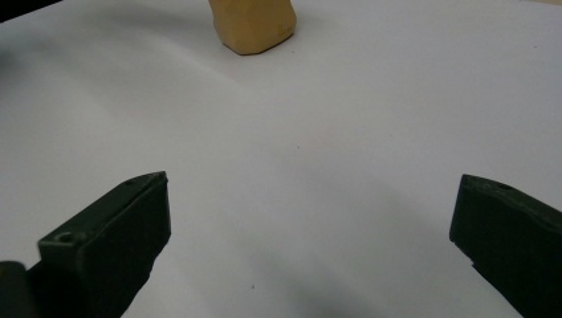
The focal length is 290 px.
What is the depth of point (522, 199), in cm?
7.1
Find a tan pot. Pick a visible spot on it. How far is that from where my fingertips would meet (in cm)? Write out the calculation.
Where the fingertips would meet: pixel (303, 175), depth ≈ 11.2 cm
Tan pot: pixel (255, 23), depth ≈ 26.8 cm
Ahead = object depth - fingertip depth = 26.8 - 11.2 = 15.6 cm
Right of the fingertips ≈ -3.3 cm
Down from the fingertips ≈ -13.3 cm
Straight-line distance = sqrt(ahead^2 + right^2 + down^2) = sqrt(15.6^2 + (-3.3)^2 + (-13.3)^2) = 20.8 cm
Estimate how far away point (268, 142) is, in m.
0.211
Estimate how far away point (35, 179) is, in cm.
22.6
